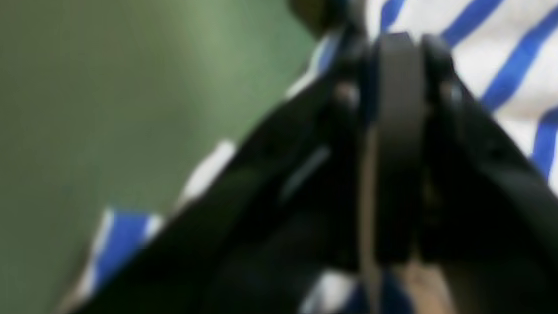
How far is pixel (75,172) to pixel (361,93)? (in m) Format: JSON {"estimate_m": 0.059}
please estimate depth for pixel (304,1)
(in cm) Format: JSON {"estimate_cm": 12.5}
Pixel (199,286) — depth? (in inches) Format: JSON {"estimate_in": 2.5}
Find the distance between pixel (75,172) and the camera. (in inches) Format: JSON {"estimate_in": 4.6}
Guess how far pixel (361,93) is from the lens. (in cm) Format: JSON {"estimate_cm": 10.1}
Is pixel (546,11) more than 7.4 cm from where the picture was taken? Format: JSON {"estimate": true}
